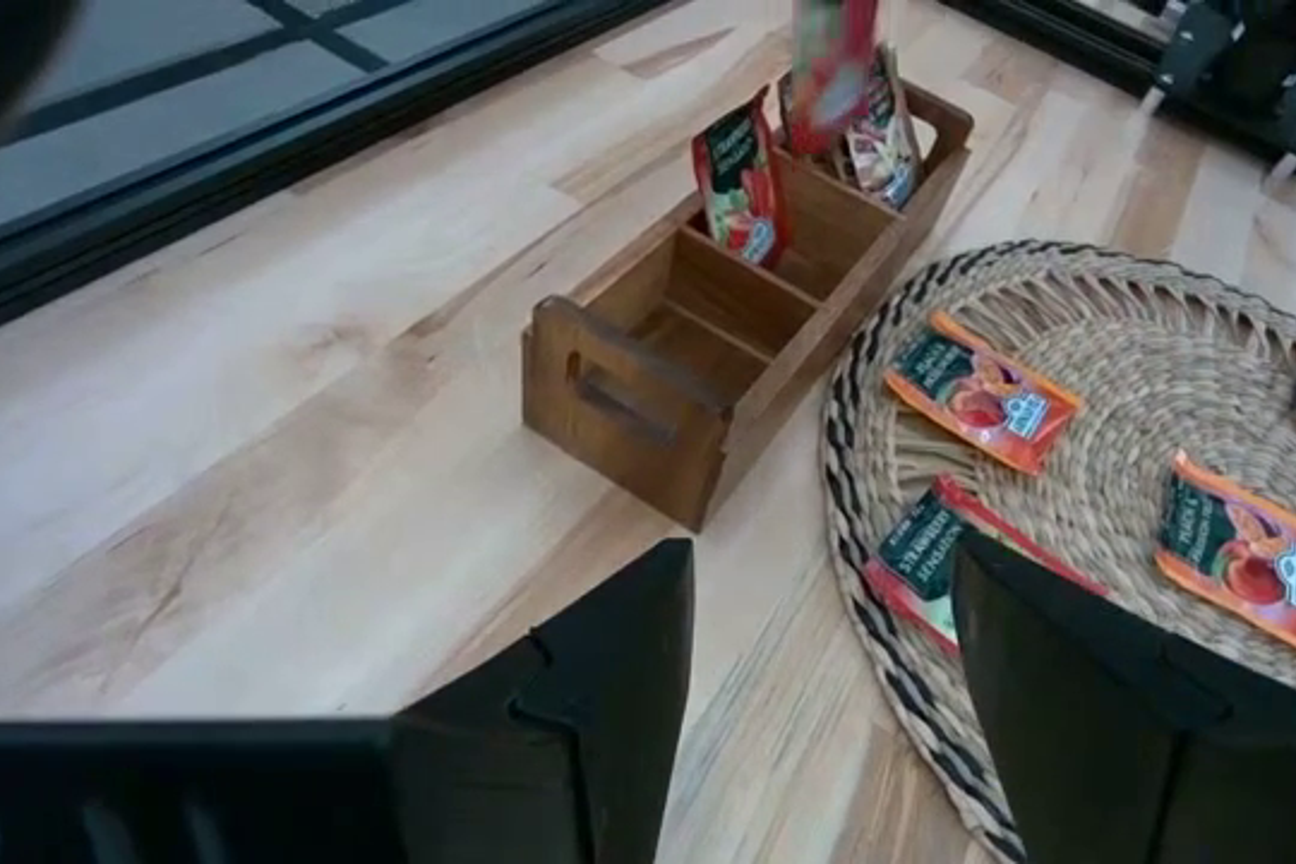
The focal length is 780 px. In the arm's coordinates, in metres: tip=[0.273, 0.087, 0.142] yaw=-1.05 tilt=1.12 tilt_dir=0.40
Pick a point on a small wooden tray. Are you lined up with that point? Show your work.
Small wooden tray: at (670, 370)
Spot straight below the gripper: (665, 862)
Error right in the image ≈ -0.021 m
Error up in the image ≈ 0.119 m
Image right, in the arm's axes = (cos(yaw), sin(yaw)) = (cos(-1.05), sin(-1.05)) = (0.498, -0.867)
Image up, in the arm's axes = (-sin(yaw), cos(yaw)) = (0.867, 0.498)
Move = error right × image right + error up × image up = -0.021 × (0.498, -0.867) + 0.119 × (0.867, 0.498) = (0.093, 0.077) m
Target = tip + move = (0.273, 0.087) + (0.093, 0.077) = (0.366, 0.164) m
Distance to move = √(0.093² + 0.077²) = 0.121 m
Lined up (within 0.02 m)? 0.121 ≥ 0.02, so no
